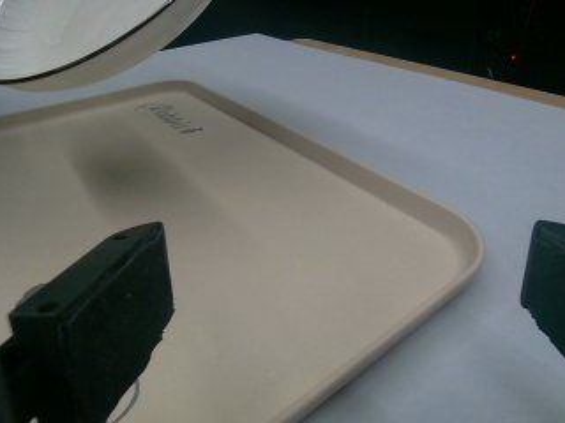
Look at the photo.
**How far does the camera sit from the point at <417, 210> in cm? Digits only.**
20.5

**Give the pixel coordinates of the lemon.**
Not in frame

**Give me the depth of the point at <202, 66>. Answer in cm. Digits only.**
49.6

